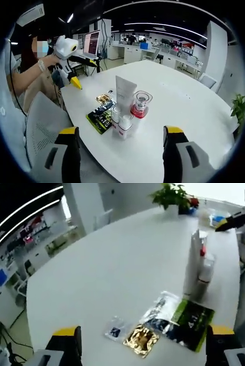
- closer: the potted plant @ x=172, y=196 or the small bottle @ x=205, y=275: The small bottle.
- the tube @ x=194, y=261/the point at x=130, y=271 farther from lens: The point at x=130, y=271.
- closest between the point at x=137, y=265 and the point at x=192, y=229: The point at x=137, y=265.
- depth at the point at x=99, y=330: 274 mm.
- camera-to-point at x=71, y=210 distance: 2269 mm.
